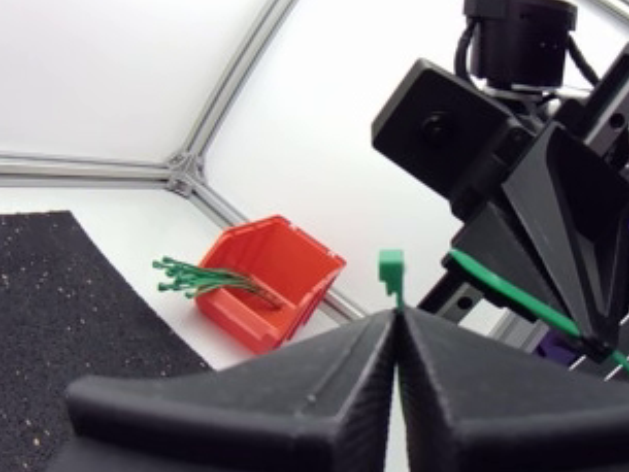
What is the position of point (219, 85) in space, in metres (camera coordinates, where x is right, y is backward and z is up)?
(-0.204, -0.923, 0.305)

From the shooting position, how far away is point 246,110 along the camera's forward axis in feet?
3.08

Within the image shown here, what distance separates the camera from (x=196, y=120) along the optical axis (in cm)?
95.0

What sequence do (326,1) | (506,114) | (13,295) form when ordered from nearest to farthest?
1. (506,114)
2. (13,295)
3. (326,1)

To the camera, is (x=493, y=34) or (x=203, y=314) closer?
(x=493, y=34)

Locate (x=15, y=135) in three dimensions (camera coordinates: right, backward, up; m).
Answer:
(-0.470, -0.605, 0.138)

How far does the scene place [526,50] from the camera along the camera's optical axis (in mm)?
214

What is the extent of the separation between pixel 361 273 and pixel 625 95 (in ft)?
2.44

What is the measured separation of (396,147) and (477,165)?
0.04 metres

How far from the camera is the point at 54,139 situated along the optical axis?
679 millimetres

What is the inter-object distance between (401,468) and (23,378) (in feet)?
1.48

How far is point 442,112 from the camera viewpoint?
184 millimetres

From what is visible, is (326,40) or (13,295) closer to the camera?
(13,295)

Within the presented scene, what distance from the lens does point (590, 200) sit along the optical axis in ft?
0.48

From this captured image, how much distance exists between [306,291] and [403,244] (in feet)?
0.65

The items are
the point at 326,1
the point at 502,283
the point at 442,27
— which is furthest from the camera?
the point at 326,1

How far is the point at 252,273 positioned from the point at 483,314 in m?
0.41

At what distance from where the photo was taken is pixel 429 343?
7.6 cm

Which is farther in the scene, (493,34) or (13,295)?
(13,295)

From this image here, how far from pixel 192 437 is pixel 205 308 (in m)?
0.61

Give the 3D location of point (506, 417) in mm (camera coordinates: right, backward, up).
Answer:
(18, -41, -18)

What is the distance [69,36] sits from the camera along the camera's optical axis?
0.58 m

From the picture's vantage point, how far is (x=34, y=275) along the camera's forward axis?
1.565 ft
